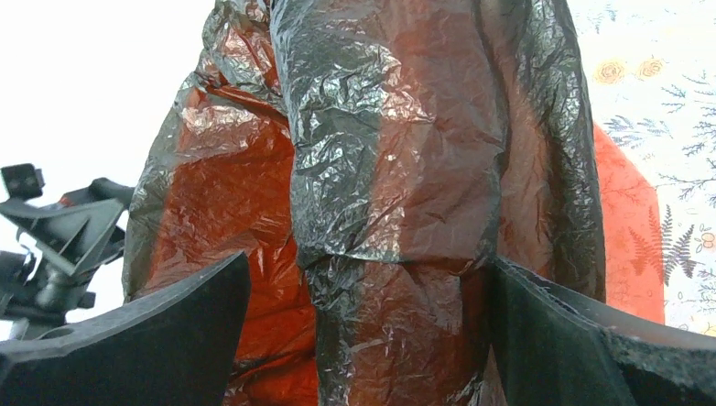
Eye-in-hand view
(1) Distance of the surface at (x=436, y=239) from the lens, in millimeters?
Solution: I'd say 106 mm.
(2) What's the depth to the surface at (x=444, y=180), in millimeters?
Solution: Its depth is about 109 mm.
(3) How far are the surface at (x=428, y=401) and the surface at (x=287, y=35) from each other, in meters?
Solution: The distance is about 0.117 m.
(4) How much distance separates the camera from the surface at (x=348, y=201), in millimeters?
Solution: Roughly 111 mm.
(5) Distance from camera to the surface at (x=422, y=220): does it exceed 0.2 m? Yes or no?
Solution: No
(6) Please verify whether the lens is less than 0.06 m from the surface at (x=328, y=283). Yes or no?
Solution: No
